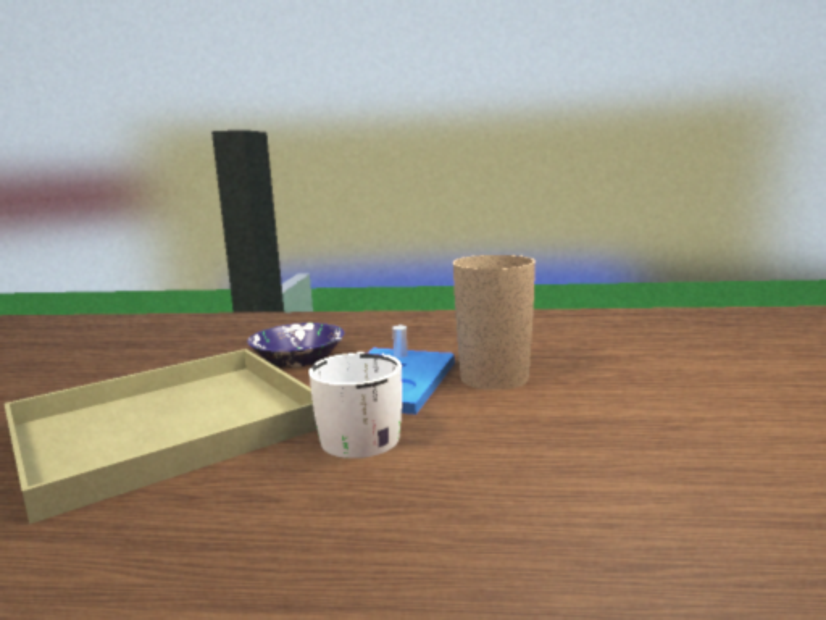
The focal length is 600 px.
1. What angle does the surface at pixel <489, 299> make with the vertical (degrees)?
2 deg
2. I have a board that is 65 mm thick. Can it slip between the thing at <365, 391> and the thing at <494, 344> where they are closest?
yes
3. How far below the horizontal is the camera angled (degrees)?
14 deg
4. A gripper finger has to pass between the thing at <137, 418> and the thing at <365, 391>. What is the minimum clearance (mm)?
6 mm
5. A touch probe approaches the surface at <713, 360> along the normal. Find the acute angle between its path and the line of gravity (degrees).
0 deg
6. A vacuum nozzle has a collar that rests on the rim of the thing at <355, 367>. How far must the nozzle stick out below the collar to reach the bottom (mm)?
60 mm
